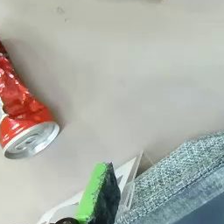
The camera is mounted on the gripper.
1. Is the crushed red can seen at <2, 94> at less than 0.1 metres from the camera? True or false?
False
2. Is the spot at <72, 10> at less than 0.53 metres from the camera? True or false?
True
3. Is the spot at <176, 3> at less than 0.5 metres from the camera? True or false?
True
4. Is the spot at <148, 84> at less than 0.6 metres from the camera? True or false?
True
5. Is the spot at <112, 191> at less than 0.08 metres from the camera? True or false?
False
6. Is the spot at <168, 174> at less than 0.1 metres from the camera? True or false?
False
